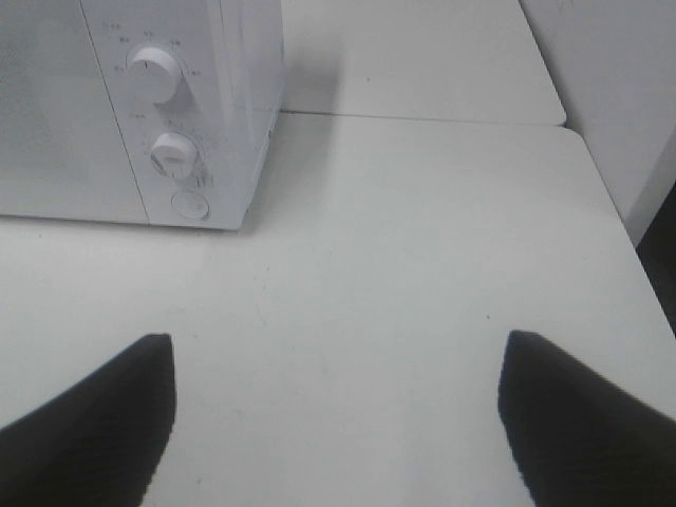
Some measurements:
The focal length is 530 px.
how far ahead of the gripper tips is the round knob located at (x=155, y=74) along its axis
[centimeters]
That'd be 31.4 centimeters.
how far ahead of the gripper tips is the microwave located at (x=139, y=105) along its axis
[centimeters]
That'd be 34.5 centimeters.
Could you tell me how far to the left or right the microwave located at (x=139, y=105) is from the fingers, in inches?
Around 6.1 inches left.
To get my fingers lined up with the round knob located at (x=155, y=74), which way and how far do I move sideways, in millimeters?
Estimate: 130 millimeters left.
